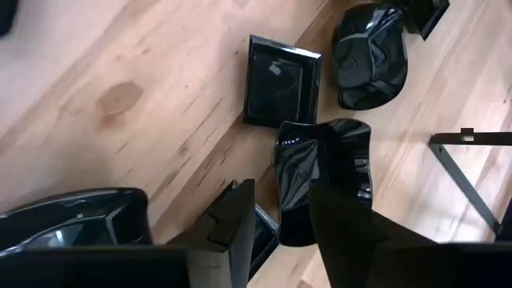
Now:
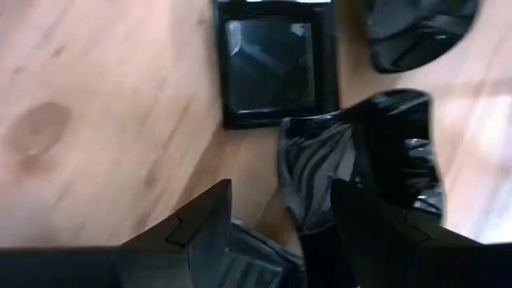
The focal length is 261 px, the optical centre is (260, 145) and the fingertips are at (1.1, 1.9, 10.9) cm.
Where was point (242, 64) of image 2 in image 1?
[257, 83]
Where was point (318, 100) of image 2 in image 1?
[300, 117]
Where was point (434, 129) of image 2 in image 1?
[371, 156]
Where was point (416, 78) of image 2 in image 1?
[365, 118]
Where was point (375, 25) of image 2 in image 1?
[343, 78]
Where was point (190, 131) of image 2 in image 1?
[217, 121]
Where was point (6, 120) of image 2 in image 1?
[102, 87]
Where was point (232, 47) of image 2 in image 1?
[254, 71]
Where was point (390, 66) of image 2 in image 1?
[350, 105]
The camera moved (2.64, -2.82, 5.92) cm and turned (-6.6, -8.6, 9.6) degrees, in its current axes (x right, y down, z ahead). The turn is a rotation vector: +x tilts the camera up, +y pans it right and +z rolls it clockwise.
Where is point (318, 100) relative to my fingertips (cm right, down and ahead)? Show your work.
Match in image 1: (300, 117)
Lens distortion: small
Without the rotation = (300, 117) rotated by (6.6, 8.6, -9.6) degrees = (334, 75)
Parallax in y = 75 - 100 = -25 px
Pixels from centre = 75 - 145 = -70 px
Depth = (focal length * move down - pixels from centre * move ahead) / parallax = (261 * (-2.82) - (-70) * 5.92) / (-25) = (-736.02 - (-414.4)) / (-25) = -321.62 / (-25) = 12.9 cm
Right of the camera = (x - centre x) * depth / focal length = (318 - 260) * 12.9 / 261 = 2.9 cm
Down from the camera = (y - centre y) * depth / focal length = (100 - 145) * 12.9 / 261 = -2.2 cm
Offset = (right, down, depth) - fingertips = (2.9, -2.2, 12.9) - (1.1, 1.9, 10.9) = (1.8, -4.1, 2.0) cm
Between the fingers? no
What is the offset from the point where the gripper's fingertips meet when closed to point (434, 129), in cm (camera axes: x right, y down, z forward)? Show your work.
Match in image 1: (371, 156)
Lens distortion: small
Without the rotation = (371, 156) rotated by (6.6, 8.6, -9.6) degrees = (419, 102)
Parallax in y = 102 - 129 = -27 px
Pixels from centre = 102 - 145 = -43 px
Depth = (focal length * move down - pixels from centre * move ahead) / parallax = (261 * (-2.82) - (-43) * 5.92) / (-27) = (-736.02 - (-254.56)) / (-27) = -481.46 / (-27) = 17.8 cm
Right of the camera = (x - centre x) * depth / focal length = (434 - 260) * 17.8 / 261 = 11.9 cm
Down from the camera = (y - centre y) * depth / focal length = (129 - 145) * 17.8 / 261 = -1.1 cm
Offset = (right, down, depth) - fingertips = (11.9, -1.1, 17.8) - (1.1, 1.9, 10.9) = (10.8, -3.0, 6.9) cm
Between the fingers? no
